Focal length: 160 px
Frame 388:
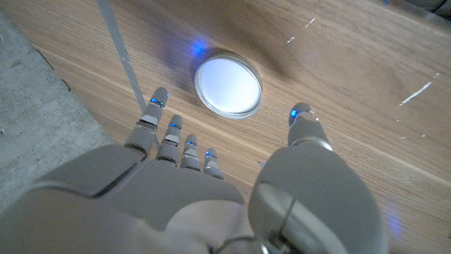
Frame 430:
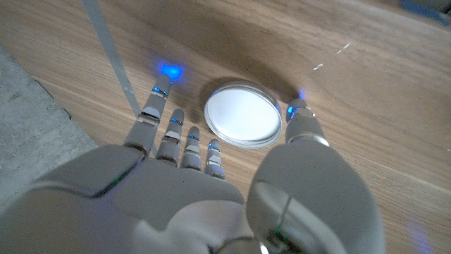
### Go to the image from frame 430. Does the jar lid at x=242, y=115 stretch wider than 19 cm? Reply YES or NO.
NO

